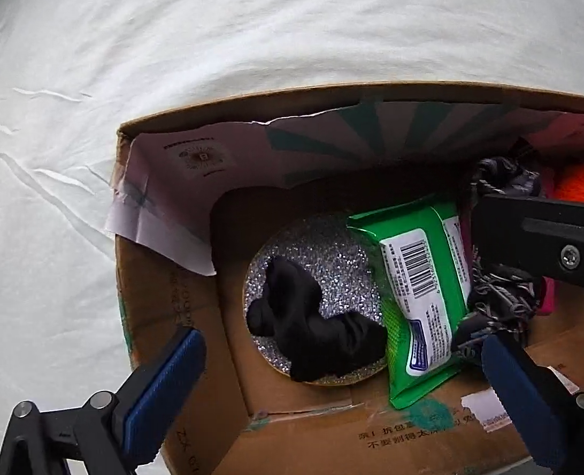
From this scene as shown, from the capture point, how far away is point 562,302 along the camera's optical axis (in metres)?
0.18

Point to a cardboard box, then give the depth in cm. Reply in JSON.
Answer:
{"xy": [398, 91], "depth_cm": 11.5}

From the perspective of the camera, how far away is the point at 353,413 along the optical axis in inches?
6.65

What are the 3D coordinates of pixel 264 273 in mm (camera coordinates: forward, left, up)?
(193, 16, -21)

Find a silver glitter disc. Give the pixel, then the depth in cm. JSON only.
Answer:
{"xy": [339, 268], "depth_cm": 18.6}

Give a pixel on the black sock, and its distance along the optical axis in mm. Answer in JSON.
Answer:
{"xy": [313, 322], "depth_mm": 162}

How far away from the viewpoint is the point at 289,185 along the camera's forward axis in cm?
19.4

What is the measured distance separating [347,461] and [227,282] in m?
0.12

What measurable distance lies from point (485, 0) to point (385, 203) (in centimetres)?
22.7

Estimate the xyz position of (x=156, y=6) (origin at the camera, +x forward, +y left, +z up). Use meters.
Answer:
(0.231, 0.136, 0.210)

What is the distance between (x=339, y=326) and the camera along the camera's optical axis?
0.534 ft

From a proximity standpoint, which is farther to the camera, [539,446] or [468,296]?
[468,296]

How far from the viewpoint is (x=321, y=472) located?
12.2 centimetres

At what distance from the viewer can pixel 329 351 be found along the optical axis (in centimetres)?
16.3

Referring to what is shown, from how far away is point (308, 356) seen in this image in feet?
0.55

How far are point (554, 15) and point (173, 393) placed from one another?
1.363 ft

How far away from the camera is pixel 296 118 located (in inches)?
4.84

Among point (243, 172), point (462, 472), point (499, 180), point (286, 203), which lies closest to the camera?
point (462, 472)

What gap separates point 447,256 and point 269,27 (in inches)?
8.32

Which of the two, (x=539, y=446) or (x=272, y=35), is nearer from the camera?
(x=539, y=446)
